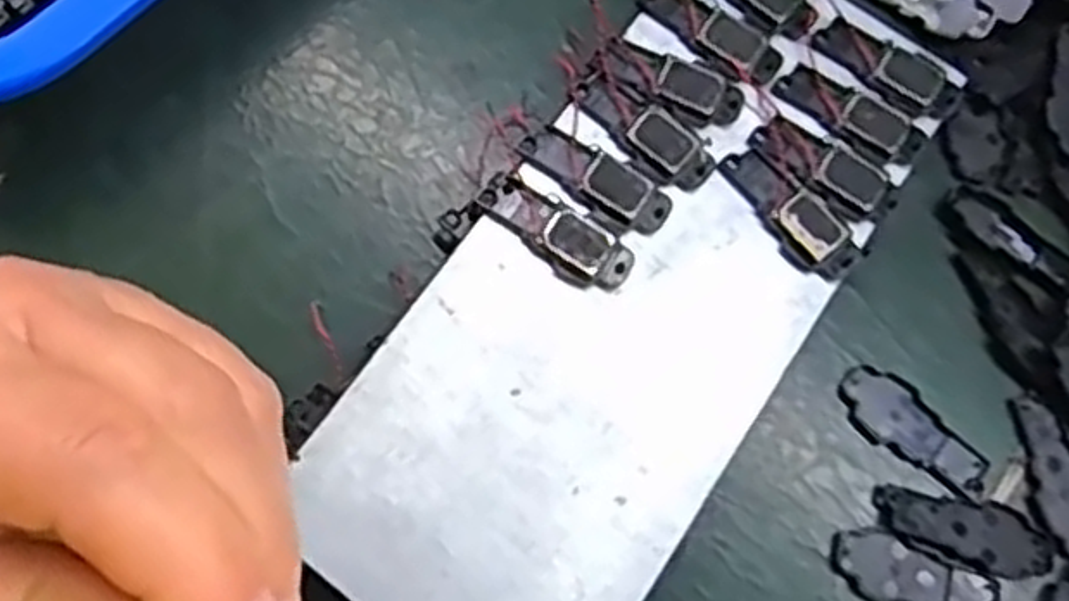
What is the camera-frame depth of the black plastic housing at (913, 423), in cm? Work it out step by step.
Edges: (840, 382), (987, 474)
Real size across the line of sight ≈ 4.3 cm
Apparent size = √((987 - 840)² + (474 - 382)²) = 173 px
Focal length ≈ 1120 px
Depth = focal length · real size / apparent size = 1120 · 4.3 / 173 = 27.8 cm
